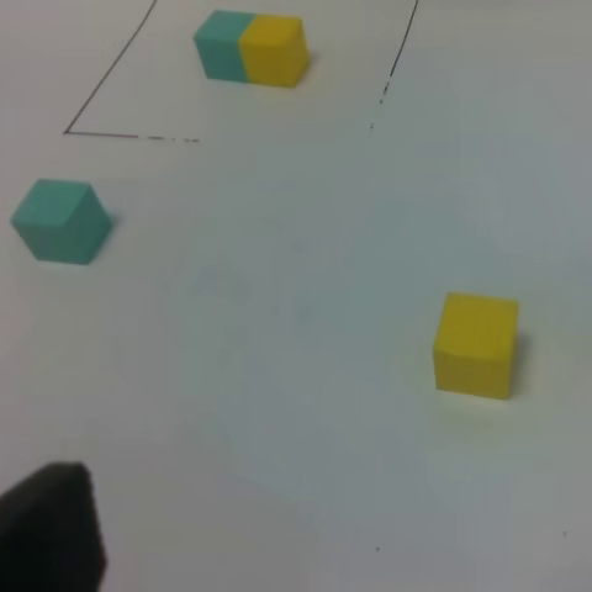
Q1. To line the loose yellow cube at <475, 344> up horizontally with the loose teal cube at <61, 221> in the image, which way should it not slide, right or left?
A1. right

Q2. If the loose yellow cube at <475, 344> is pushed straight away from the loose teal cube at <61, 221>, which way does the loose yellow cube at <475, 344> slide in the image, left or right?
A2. right

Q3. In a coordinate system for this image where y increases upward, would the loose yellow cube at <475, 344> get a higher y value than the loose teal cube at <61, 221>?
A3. no

